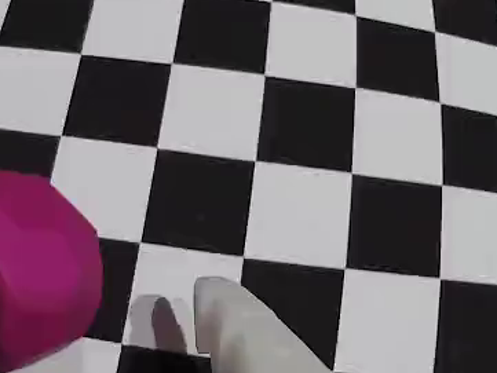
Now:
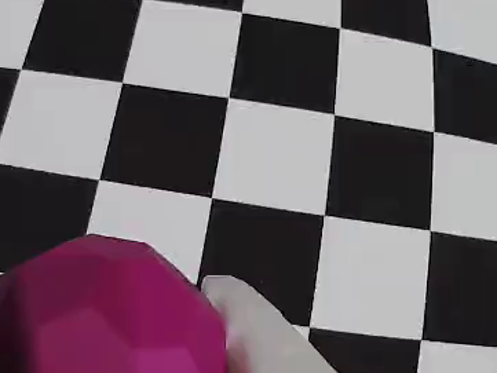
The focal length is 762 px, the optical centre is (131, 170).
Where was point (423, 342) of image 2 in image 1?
[346, 270]
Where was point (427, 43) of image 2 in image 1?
[351, 12]
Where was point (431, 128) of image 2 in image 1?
[353, 85]
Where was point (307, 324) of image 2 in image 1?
[241, 254]
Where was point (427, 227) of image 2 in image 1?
[349, 170]
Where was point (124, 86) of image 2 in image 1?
[82, 57]
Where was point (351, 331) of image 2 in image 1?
[280, 259]
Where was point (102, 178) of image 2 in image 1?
[64, 134]
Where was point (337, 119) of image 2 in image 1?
[268, 78]
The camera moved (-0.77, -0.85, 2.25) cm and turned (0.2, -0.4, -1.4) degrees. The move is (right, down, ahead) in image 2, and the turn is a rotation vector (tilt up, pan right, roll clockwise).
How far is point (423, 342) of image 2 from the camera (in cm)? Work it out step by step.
In image 1: (346, 270)
Lens distortion: too large to triangulate
Depth ≈ 11.7 cm
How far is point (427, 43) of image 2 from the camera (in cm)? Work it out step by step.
In image 1: (351, 12)
Lens distortion: too large to triangulate
Depth ≈ 14.3 cm
